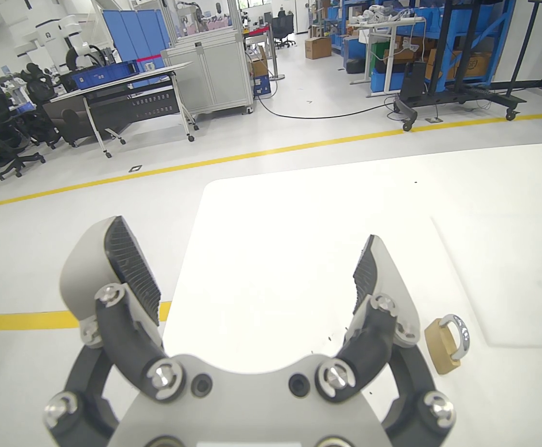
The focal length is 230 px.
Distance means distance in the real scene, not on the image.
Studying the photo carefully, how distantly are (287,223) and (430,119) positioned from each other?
8.459 feet

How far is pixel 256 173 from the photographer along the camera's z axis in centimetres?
199.5

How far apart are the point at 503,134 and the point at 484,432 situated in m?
2.600

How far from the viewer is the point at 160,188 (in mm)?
2008

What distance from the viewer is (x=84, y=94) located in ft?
7.836

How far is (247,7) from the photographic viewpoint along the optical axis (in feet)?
19.817

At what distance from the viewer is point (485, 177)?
41.9 centimetres

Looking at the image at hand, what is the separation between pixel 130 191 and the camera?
204.9cm

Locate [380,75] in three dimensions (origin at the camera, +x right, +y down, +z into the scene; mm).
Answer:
(1452, -1957, 3069)

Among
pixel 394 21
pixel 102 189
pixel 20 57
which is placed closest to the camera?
pixel 102 189

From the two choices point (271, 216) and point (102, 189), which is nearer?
point (271, 216)

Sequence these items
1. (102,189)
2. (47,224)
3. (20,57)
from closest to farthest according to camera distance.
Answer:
(47,224), (102,189), (20,57)

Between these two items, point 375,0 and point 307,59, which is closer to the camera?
point 375,0

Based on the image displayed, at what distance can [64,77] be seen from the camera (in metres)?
2.496

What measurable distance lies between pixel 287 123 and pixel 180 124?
155.5 centimetres

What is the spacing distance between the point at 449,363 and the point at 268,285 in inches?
8.16

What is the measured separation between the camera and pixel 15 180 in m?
2.731

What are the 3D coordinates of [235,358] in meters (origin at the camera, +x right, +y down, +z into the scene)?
(-0.040, 0.156, 0.260)

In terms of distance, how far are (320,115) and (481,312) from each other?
2902 millimetres

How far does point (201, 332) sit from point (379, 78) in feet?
12.515

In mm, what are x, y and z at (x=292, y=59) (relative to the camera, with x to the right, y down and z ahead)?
(556, -4210, 5902)

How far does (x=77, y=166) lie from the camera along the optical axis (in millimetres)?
2656

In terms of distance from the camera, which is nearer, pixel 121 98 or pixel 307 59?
pixel 121 98
